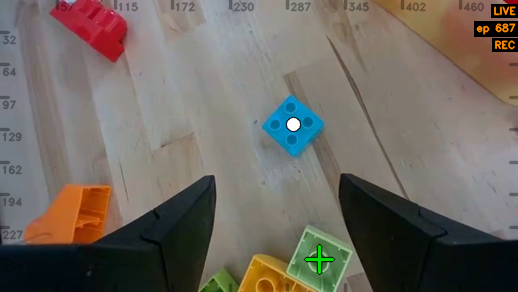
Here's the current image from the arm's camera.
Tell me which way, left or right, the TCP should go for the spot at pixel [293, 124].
Right
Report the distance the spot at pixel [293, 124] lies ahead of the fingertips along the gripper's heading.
8.2cm
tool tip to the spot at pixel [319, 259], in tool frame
Right by 2.9cm, down by 7.2cm, forward by 3.6cm
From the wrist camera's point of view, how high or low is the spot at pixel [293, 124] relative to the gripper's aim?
Up by 0.4cm
